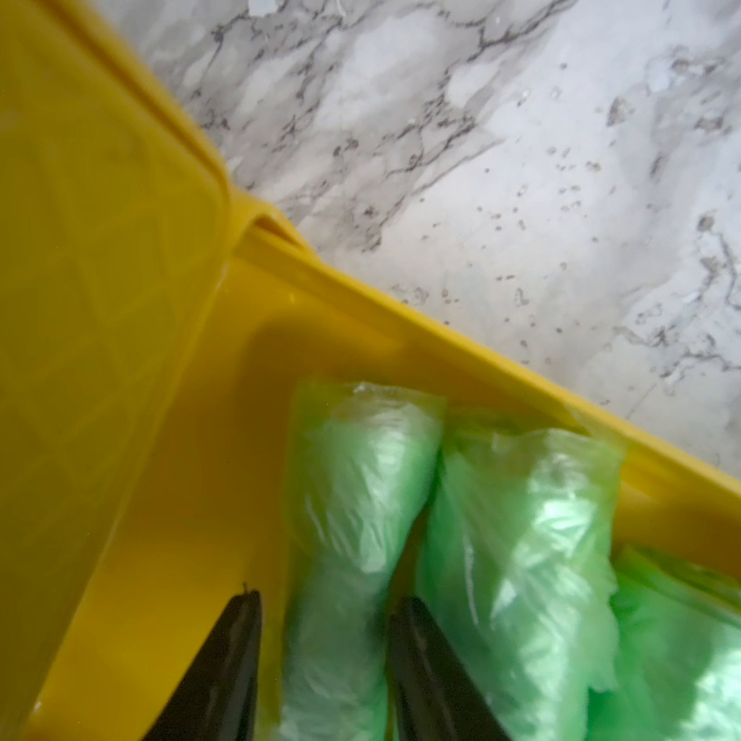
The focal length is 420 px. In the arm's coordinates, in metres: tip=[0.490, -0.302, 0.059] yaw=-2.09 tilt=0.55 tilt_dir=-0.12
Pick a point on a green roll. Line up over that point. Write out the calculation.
Green roll: pixel (727, 667)
Spot straight below the gripper: (320, 612)
Error right in the picture ≈ 0.079 m
Error up in the picture ≈ -0.002 m
Picture right, in the arm's axes = (cos(yaw), sin(yaw)) = (cos(-2.09), sin(-2.09)) = (-0.496, -0.868)
Picture up, in the arm's axes = (-sin(yaw), cos(yaw)) = (0.868, -0.496)
Move = error right × picture right + error up × picture up = 0.079 × (-0.496, -0.868) + (-0.002) × (0.868, -0.496) = (-0.041, -0.068) m
Goal = tip + move = (0.490, -0.302) + (-0.041, -0.068) = (0.449, -0.370) m
Distance to move = √((-0.041)² + (-0.068)²) = 0.079 m
Lined up to begin with (within 0.02 m)? 0.079 ≥ 0.02, so no
